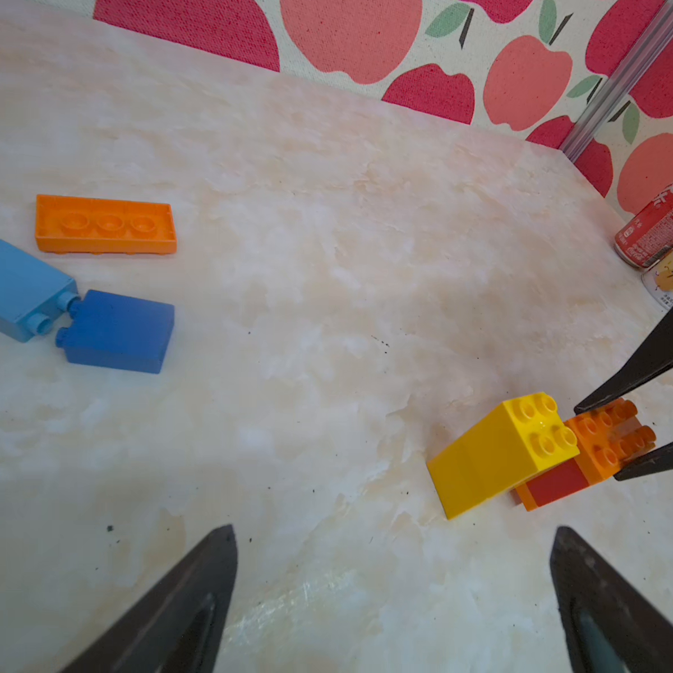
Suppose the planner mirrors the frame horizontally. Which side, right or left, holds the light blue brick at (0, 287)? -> Right
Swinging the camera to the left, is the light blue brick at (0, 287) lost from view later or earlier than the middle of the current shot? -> Later
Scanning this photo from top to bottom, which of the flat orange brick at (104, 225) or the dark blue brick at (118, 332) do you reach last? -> The dark blue brick
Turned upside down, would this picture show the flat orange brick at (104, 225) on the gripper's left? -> No
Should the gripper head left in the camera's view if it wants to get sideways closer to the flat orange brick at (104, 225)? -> Yes
